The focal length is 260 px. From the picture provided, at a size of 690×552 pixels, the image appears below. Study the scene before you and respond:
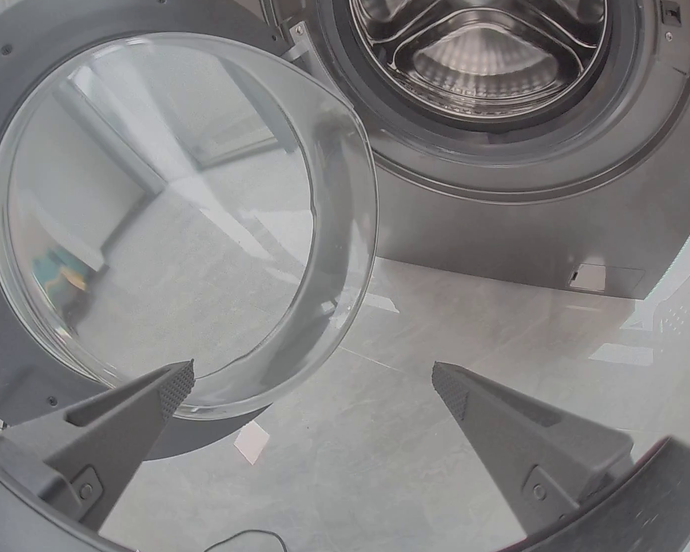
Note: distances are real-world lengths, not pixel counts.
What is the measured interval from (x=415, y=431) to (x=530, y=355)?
23.5cm

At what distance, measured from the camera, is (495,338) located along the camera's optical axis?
45.2cm

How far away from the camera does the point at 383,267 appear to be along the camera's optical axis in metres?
0.649

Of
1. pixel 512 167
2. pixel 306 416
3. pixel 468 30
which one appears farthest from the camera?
pixel 306 416

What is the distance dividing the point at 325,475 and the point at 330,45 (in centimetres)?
67.5

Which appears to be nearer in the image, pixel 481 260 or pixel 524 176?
pixel 524 176

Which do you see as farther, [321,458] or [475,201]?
[321,458]

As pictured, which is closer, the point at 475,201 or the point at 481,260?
the point at 475,201

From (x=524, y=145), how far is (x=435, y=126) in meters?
0.113

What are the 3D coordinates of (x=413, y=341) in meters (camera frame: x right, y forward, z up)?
(0.138, 0.520, -0.132)

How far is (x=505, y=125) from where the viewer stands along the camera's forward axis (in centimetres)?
26.5

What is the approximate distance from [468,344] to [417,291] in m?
0.158

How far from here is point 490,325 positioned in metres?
0.468

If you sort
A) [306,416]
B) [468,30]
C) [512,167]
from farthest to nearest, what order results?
[306,416] → [468,30] → [512,167]

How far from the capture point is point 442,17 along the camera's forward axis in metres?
0.325

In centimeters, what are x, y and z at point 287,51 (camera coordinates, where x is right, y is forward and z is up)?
(-5.7, 22.2, 25.3)

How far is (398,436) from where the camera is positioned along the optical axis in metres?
0.437

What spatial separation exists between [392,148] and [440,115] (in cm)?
8.1

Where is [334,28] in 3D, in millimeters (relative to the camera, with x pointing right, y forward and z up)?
(-2, 201, 260)

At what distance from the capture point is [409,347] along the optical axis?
51.8 centimetres

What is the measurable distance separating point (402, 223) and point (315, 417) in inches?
16.93

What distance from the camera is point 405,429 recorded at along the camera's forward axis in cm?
43.9

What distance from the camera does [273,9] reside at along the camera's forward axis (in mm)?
196
